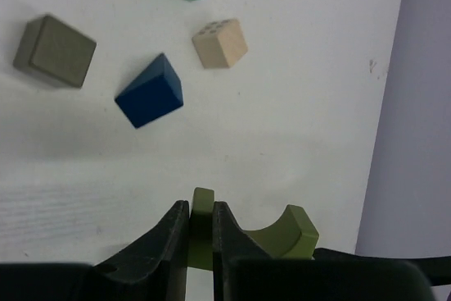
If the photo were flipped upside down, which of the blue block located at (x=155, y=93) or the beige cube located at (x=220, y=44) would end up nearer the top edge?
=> The blue block.
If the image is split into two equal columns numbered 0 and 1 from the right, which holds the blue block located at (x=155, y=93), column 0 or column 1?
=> Column 1.
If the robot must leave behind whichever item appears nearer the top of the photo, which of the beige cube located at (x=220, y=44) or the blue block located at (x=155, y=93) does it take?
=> The blue block.
